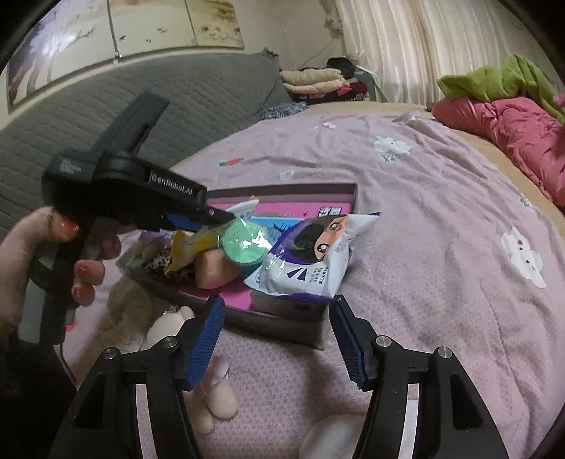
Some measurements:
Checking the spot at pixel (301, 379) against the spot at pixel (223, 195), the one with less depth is the spot at pixel (301, 379).
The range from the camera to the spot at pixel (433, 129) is 43.4 centimetres.
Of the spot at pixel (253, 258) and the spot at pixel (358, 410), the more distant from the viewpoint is the spot at pixel (253, 258).
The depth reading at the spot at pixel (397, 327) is 14.6 centimetres.
